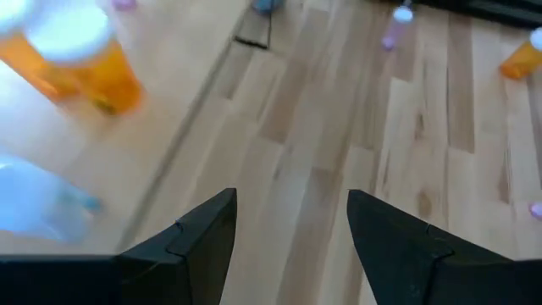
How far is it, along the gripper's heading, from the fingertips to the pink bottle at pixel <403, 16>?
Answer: Approx. 37.5 centimeters
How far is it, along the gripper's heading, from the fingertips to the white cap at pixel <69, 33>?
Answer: Approx. 8.1 centimeters
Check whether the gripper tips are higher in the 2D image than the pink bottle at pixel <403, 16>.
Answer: No
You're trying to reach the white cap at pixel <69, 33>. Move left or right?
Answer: Left
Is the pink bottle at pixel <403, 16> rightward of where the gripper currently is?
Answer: Yes
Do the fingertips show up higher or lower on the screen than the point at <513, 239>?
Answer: Higher
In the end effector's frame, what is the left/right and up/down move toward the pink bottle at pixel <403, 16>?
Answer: Right by 19.2 centimeters and up by 11.4 centimeters
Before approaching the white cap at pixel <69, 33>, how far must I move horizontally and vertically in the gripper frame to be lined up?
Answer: Left by 13.3 centimeters and up by 6.8 centimeters
